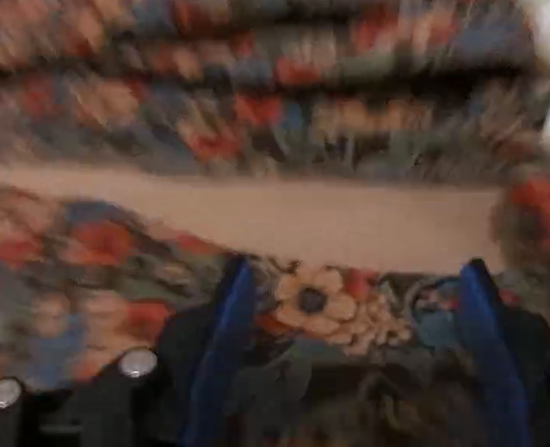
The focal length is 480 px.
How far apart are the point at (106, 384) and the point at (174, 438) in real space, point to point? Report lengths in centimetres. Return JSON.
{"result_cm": 1.7}
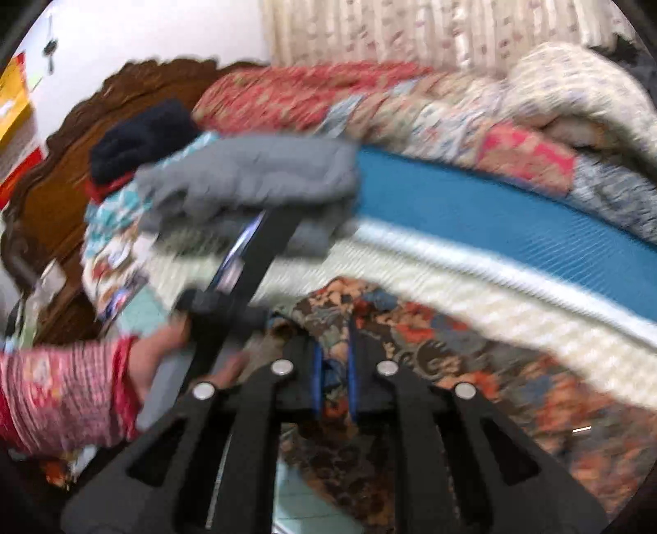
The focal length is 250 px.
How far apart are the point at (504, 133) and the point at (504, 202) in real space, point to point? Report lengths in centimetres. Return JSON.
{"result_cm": 18.7}
